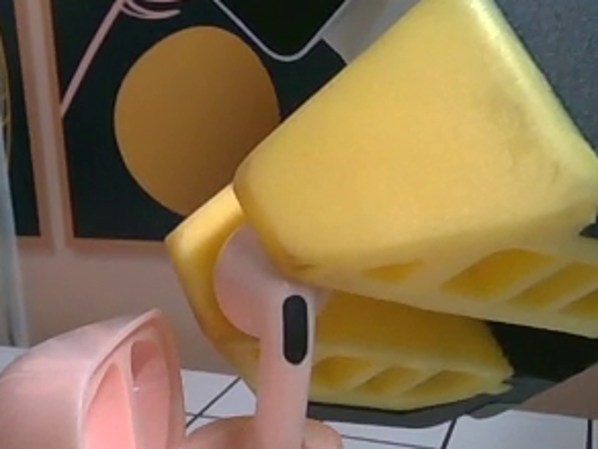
How distant is the spot at (80, 206) from the small salmon-pink plastic earbud @ (283, 376)? Reply in plain English. Answer: ~31.3 inches
State how much farther from the camera the spot at (201, 87) is than the spot at (209, 296). Reply in plain English. Answer: Close to 26.9 inches.
What's the range from the camera to the small salmon-pink plastic earbud @ (283, 376)? Reply in plain English. Answer: 3.6 inches.
Judging by depth only, is the spot at (144, 390) nearer to the viewer than the spot at (80, 206)? Answer: Yes
